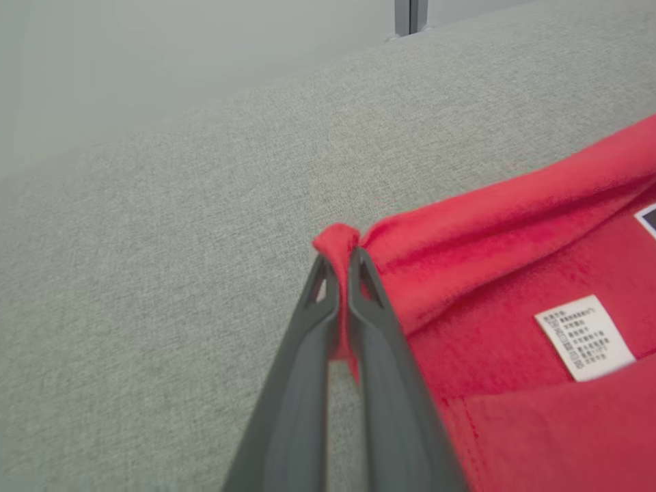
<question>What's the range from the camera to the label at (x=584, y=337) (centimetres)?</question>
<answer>12.1</answer>
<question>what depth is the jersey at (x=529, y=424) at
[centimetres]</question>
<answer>10.6</answer>
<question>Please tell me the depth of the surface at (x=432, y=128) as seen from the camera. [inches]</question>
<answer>8.2</answer>
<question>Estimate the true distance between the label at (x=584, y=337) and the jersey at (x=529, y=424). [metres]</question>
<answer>0.043</answer>
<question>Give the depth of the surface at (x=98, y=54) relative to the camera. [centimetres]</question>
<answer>50.3</answer>
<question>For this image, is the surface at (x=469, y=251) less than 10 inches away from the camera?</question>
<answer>Yes.</answer>
